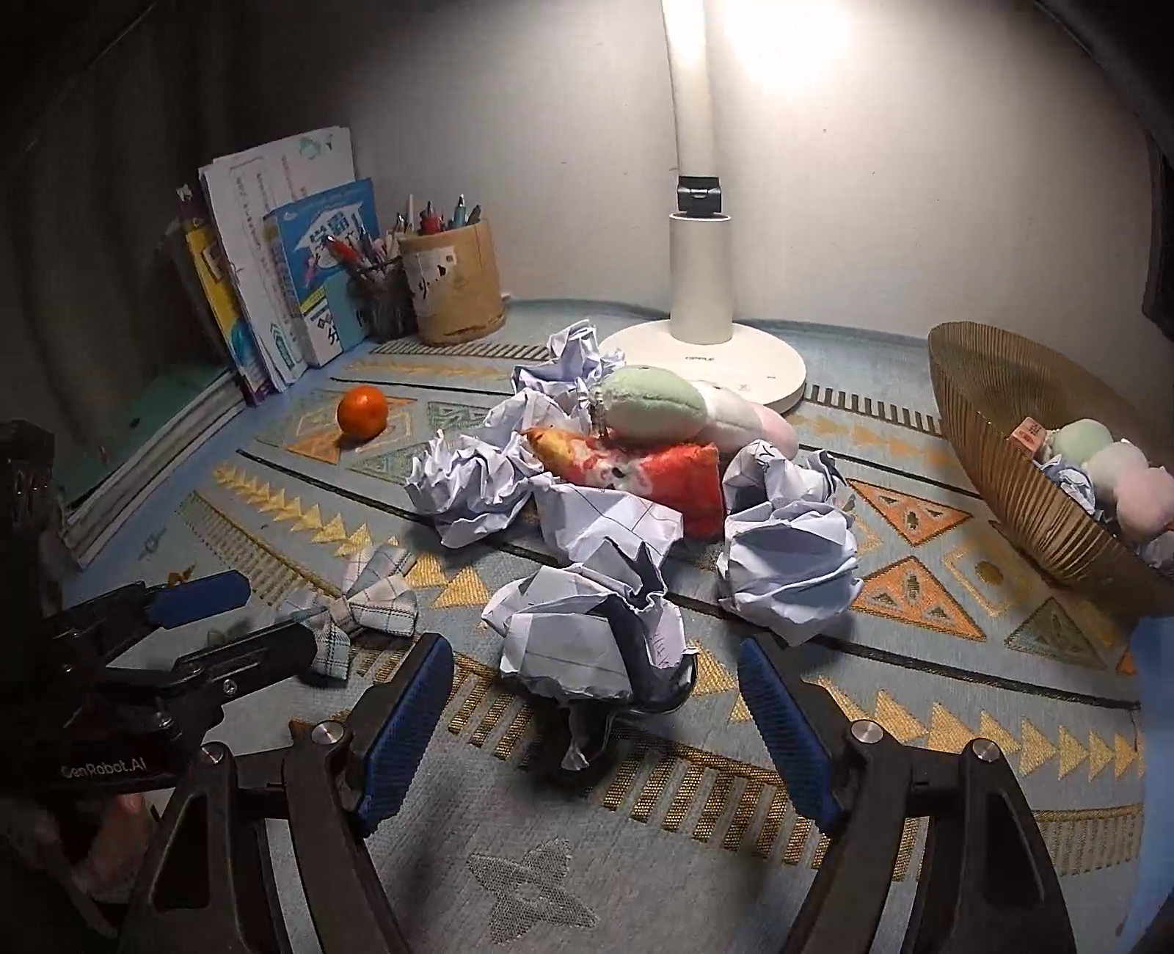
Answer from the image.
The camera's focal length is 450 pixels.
From the lens, the soft toy at x=650, y=405 is about 17 cm away.
